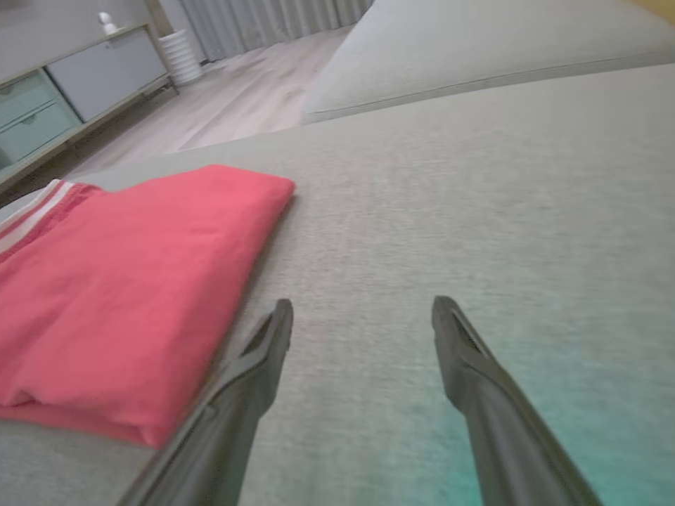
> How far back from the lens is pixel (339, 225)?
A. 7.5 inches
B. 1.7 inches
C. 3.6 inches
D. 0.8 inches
A
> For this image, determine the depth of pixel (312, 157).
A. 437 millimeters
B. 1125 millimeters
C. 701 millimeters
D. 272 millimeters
D
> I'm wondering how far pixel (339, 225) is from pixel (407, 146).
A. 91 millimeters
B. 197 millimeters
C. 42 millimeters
A
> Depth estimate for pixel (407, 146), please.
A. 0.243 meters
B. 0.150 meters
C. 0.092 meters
A
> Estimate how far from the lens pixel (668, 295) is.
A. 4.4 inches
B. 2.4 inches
A
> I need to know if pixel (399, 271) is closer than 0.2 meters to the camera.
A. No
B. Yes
B
